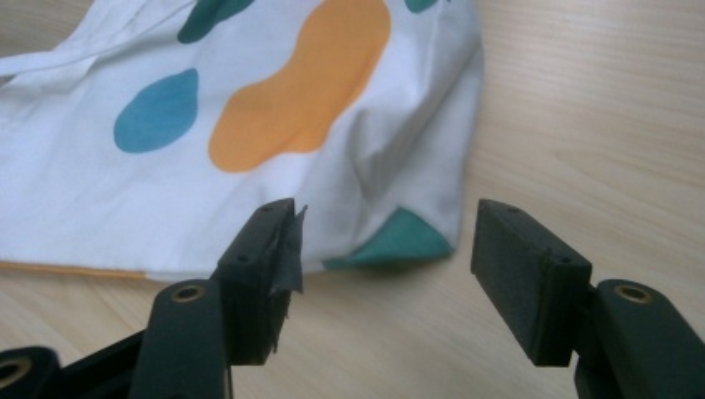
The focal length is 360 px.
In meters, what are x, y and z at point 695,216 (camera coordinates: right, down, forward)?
(0.149, 0.007, 0.155)

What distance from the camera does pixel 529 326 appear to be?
0.074 metres

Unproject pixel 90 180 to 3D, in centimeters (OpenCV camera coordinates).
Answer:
(-16.4, -1.3, 22.6)

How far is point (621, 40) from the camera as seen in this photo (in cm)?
22.0

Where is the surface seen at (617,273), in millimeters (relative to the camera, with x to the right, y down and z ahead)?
(111, 30, 148)

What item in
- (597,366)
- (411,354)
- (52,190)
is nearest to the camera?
(597,366)

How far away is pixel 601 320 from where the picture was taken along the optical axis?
0.205 feet

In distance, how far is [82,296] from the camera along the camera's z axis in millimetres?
186

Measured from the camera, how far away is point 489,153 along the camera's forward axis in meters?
0.191

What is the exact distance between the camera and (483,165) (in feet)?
0.618

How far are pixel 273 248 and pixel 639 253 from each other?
0.516ft

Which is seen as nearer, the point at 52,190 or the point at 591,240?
the point at 591,240

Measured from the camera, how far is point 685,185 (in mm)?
164

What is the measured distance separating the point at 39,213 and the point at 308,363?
0.644ft

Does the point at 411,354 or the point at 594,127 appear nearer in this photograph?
the point at 411,354

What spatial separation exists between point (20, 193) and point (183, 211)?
0.420 feet

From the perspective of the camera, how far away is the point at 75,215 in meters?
0.213

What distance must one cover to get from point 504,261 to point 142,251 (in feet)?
0.590

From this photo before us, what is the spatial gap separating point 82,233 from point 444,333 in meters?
0.203

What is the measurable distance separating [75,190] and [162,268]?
0.098 metres

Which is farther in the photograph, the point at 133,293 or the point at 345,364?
the point at 133,293

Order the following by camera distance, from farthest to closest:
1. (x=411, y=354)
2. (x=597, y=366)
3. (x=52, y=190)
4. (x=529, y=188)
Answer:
(x=52, y=190) > (x=529, y=188) > (x=411, y=354) > (x=597, y=366)

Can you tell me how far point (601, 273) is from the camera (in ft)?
0.490
